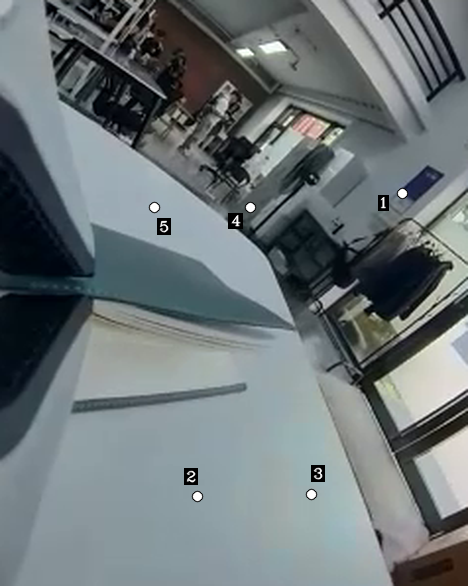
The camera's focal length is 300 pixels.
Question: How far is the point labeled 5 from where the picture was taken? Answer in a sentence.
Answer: The point labeled 5 has a depth from the camera of 39.4 centimeters.

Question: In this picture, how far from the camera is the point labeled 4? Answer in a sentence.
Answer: The camera is separated from the point labeled 4 by 431.0 centimeters.

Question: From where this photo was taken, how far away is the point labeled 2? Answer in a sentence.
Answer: The point labeled 2 has a depth from the camera of 15.9 centimeters.

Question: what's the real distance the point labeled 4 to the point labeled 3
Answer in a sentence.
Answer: The distance separating the point labeled 4 and the point labeled 3 is roughly 433.9 centimeters.

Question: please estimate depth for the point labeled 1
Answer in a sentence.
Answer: The camera's distance to the point labeled 1 comes out to 303.2 centimeters.

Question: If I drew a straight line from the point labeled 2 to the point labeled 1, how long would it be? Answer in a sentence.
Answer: The 3D distance between the point labeled 2 and the point labeled 1 comes to 368.6 centimeters.

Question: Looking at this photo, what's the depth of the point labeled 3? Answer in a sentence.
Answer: The point labeled 3 has a depth from the camera of 22.1 centimeters.

